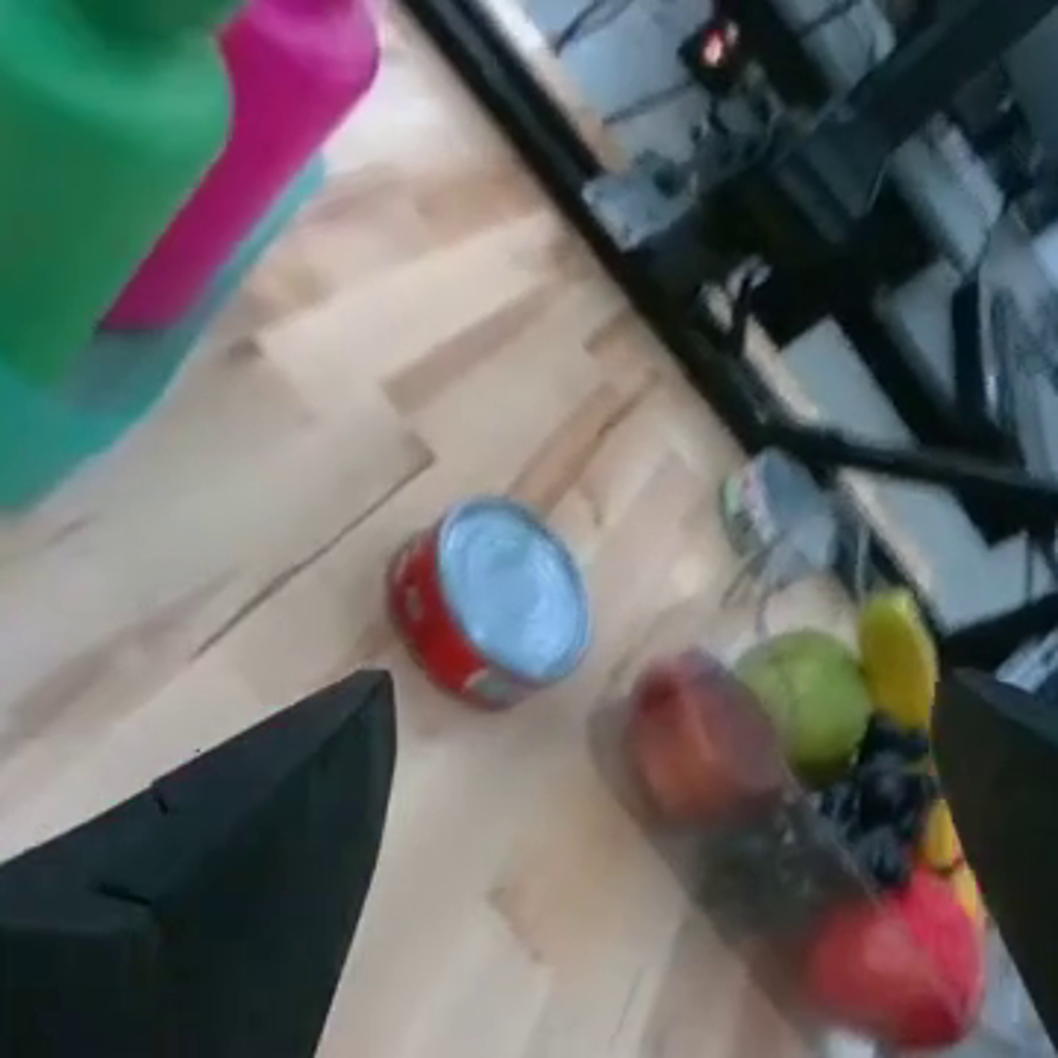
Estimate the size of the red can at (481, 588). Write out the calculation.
Real size ≈ 7.8 cm
Edge pixels: (437, 521), (546, 685)
Size in the image = √((546 - 437)² + (685 - 521)²) = 197 px
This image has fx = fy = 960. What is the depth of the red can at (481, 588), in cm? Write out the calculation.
Distance from the camera = focal length · real size / size in the image = 960 · 7.8 / 197 = 38.0 cm
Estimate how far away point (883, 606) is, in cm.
46.1
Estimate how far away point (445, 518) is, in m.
0.382
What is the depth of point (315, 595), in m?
0.359
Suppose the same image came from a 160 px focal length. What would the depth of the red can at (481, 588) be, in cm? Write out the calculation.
Distance from the camera = focal length · real size / size in the image = 160 · 7.8 / 197 = 6.3 cm
